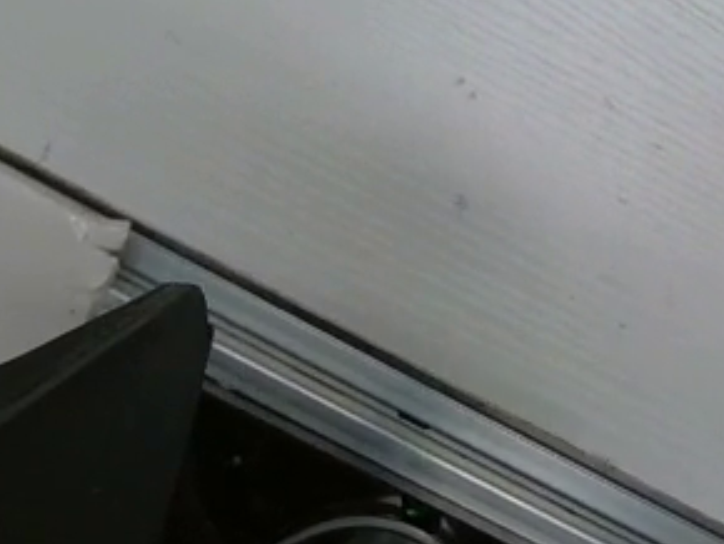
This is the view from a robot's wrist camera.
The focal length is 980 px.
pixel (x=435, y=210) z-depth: 0.27 meters
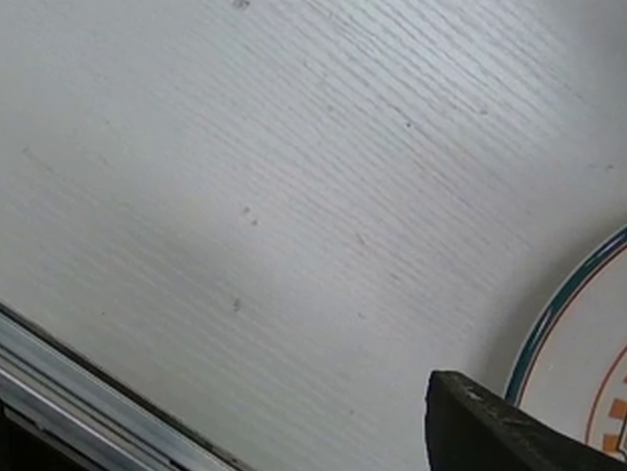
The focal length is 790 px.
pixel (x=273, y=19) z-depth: 0.28 meters
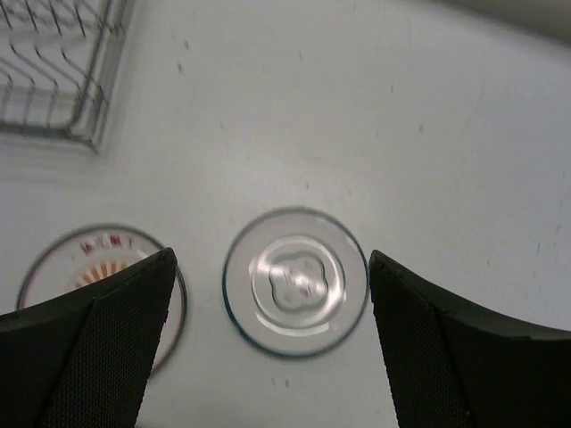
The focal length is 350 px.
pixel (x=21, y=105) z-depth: 0.49 meters
